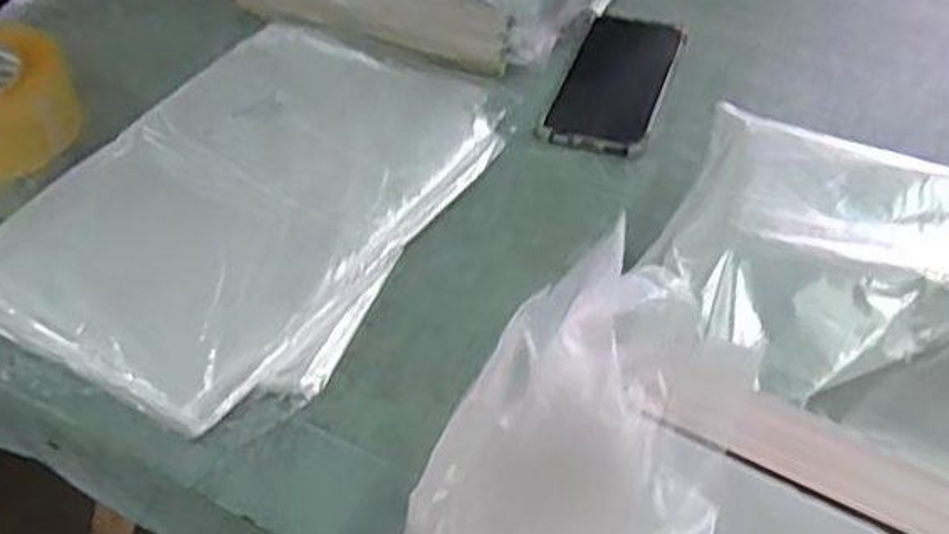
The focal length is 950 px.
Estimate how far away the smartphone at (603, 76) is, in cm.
73.6
